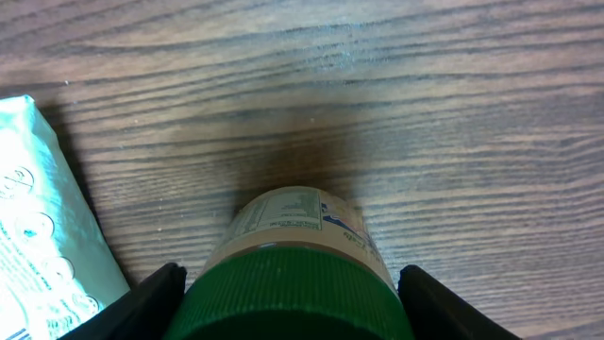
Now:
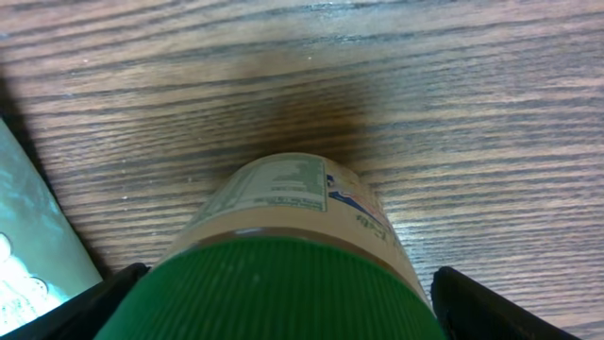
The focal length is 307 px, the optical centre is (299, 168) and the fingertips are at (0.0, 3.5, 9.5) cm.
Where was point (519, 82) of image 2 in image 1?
[473, 138]
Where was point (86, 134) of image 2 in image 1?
[131, 178]
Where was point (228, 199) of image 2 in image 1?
[250, 224]
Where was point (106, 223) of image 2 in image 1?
[142, 251]
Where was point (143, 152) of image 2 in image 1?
[177, 192]
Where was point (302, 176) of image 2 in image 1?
[303, 205]
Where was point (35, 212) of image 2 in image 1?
[88, 242]
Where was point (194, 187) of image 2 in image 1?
[217, 220]
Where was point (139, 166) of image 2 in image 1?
[173, 203]
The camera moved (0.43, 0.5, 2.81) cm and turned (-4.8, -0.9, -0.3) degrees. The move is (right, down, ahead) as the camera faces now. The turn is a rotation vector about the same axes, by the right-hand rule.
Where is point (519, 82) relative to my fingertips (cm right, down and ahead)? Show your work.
Same point in image 1: (473, 138)
Lens distortion: small
Without the rotation = (473, 138) rotated by (4.8, 0.9, 0.3) degrees = (482, 112)
Parallax in x = 482 - 519 = -37 px
Pixels from centre = 482 - 299 = 183 px
Depth = (focal length * move right - pixels from centre * move ahead) / parallax = (307 * 0.43 - 183 * 2.81) / (-37) = (132.01 - 514.23) / (-37) = -382.22 / (-37) = 10.3 cm
Right of the camera = (x - centre x) * depth / focal length = (519 - 299) * 10.3 / 307 = 7.4 cm
Down from the camera = (y - centre y) * depth / focal length = (82 - 168) * 10.3 / 307 = -2.9 cm
Offset = (right, down, depth) - fingertips = (7.4, -2.9, 10.3) - (0.0, 3.5, 9.5) = (7.4, -6.4, 0.8) cm
Between the fingers? no
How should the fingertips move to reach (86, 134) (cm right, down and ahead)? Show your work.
Same point in image 1: (131, 178)
Lens distortion: small
Without the rotation = (131, 178) rotated by (4.8, 0.9, 0.3) degrees = (137, 151)
Parallax in x = 137 - 86 = 51 px
Pixels from centre = 137 - 299 = -162 px
Depth = (focal length * move right - pixels from centre * move ahead) / parallax = (307 * 0.43 - (-162) * 2.81) / 51 = (132.01 - (-455.22)) / 51 = 587.23 / 51 = 11.5 cm
Right of the camera = (x - centre x) * depth / focal length = (86 - 299) * 11.5 / 307 = -8.0 cm
Down from the camera = (y - centre y) * depth / focal length = (134 - 168) * 11.5 / 307 = -1.3 cm
Offset = (right, down, depth) - fingertips = (-8.0, -1.3, 11.5) - (0.0, 3.5, 9.5) = (-8.0, -4.8, 2.0) cm
Between the fingers? no
